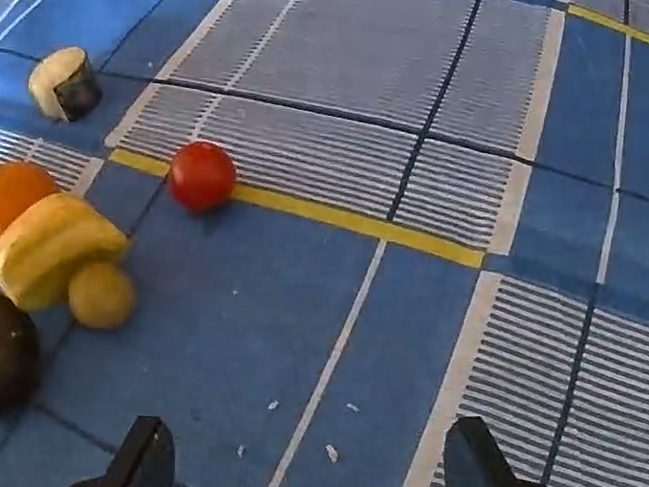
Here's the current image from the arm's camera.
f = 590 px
To end up at the red tomato seen at (202, 174), should the yellow fruit seen at (54, 249) be nudged left or right?
right
Direction in the image for moving the red tomato seen at (202, 174) to the yellow fruit seen at (54, 249)? Answer up or down.
down
Is the red tomato seen at (202, 174) slimmer than 0.054 m?
yes
